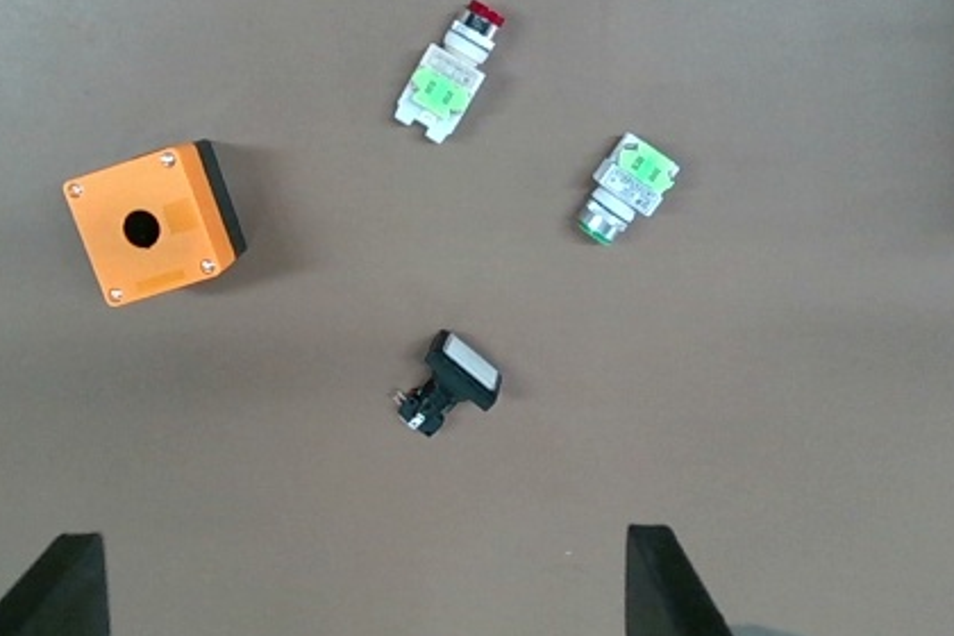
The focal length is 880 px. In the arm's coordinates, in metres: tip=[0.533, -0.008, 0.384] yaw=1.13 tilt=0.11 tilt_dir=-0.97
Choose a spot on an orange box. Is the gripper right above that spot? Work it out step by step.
Orange box: pixel (155, 216)
Going straight down, the gripper lands at: (446, 199)
Error right in the picture ≈ -0.160 m
Error up in the picture ≈ 0.004 m
Picture right, in the arm's axes = (cos(yaw), sin(yaw)) = (cos(1.13), sin(1.13)) = (0.427, 0.904)
Picture up, in the arm's axes = (-sin(yaw), cos(yaw)) = (-0.904, 0.427)
Move = error right × picture right + error up × picture up = -0.160 × (0.427, 0.904) + 0.004 × (-0.904, 0.427) = (-0.072, -0.143) m
New position = tip + move = (0.533, -0.008) + (-0.072, -0.143) = (0.461, -0.151) m
Distance to move = √((-0.072)² + (-0.143)²) = 0.160 m
Lined up (within 0.02 m)? 0.160 ≥ 0.02, so no
